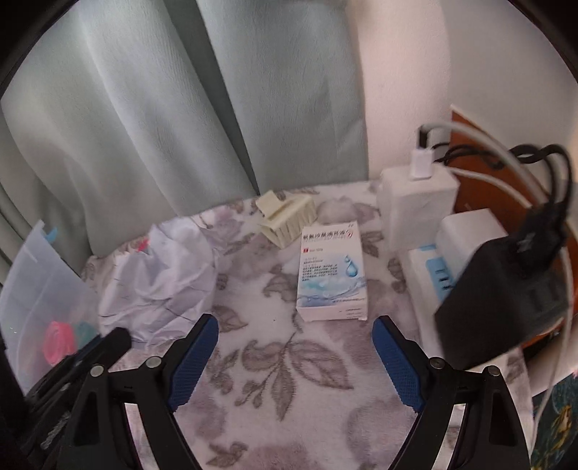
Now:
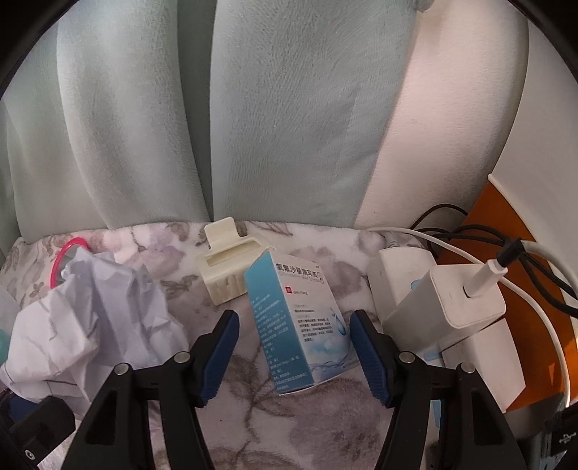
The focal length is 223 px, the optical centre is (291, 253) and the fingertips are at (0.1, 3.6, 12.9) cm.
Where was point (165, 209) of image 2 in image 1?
[223, 194]
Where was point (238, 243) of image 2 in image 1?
[282, 205]
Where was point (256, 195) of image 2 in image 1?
[285, 171]
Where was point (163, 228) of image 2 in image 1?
[223, 208]
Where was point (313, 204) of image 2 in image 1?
[328, 168]
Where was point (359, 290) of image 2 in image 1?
[373, 219]
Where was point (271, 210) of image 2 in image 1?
[299, 179]
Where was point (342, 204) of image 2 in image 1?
[350, 163]
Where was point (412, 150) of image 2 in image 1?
[390, 107]
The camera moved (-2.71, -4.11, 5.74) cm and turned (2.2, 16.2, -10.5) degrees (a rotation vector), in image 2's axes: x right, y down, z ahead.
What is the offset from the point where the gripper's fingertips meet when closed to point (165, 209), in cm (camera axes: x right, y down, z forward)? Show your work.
Match in image 1: (223, 194)
Lens distortion: large, but it has little effect on this depth
With the camera's turn undone = (223, 194) rotated by (-2.2, -16.2, 10.5) degrees = (161, 177)
Disparity in y = 177 − 209 = -32 px
Pixels from centre = 177 − 253 = -76 px
Depth = (focal length × move down − pixels from centre × move ahead) / disparity = (223 × (-4.11) − (-76) × 5.74) / (-32) = (-916.53 − (-436.24)) / (-32) = -480.29 / (-32) = 15.0 cm
Right of the camera ≈ -9.7 cm
Down from the camera ≈ -3.4 cm
From the fingertips = (right, down, depth) − fingertips = (-9.7, -3.4, 15.0) − (0.1, 3.6, 12.9) = (-9.8, -7.0, 2.1) cm
Would closing now pinch that exact spot? no
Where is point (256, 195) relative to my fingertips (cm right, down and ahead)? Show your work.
Match in image 1: (285, 171)
Lens distortion: too large to triangulate
Depth ≈ 15.6 cm
Right of the camera ≈ -2.5 cm
Down from the camera ≈ -4.2 cm
From the fingertips = (right, down, depth) − fingertips = (-2.5, -4.2, 15.6) − (0.1, 3.6, 12.9) = (-2.6, -7.8, 2.7) cm
Would closing now pinch that exact spot? no
